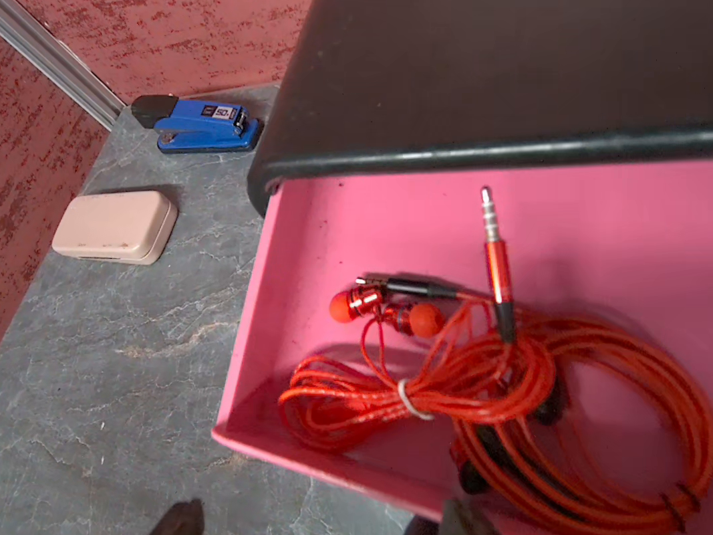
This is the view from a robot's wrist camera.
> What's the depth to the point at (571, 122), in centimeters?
11.9 cm.
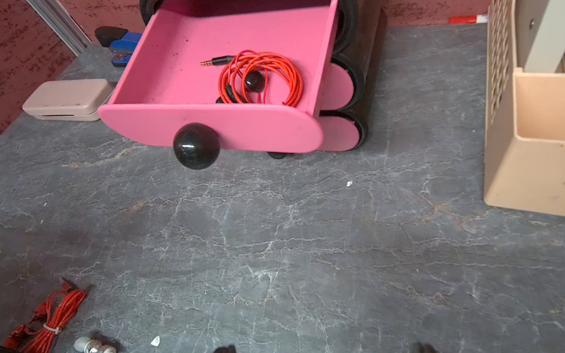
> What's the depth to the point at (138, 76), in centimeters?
27.1 cm.
